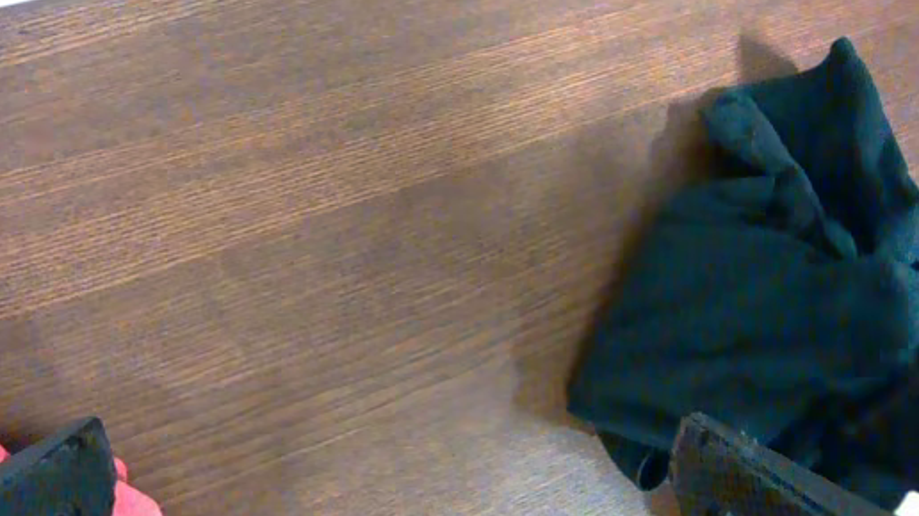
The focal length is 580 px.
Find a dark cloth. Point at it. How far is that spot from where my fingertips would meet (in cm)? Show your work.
Where the fingertips would meet: pixel (391, 447), depth: about 9.5 cm
Dark cloth: pixel (789, 292), depth: about 27.4 cm
Ahead = object depth - fingertip depth = 27.4 - 9.5 = 17.9 cm
Right of the fingertips: about 18.9 cm
Down from the fingertips: about -1.0 cm
Straight-line distance = sqrt(ahead^2 + right^2 + down^2) = sqrt(17.9^2 + 18.9^2 + (-1.0)^2) = 26.1 cm
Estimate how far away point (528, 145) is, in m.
0.317
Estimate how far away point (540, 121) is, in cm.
32.0
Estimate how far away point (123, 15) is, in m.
0.288
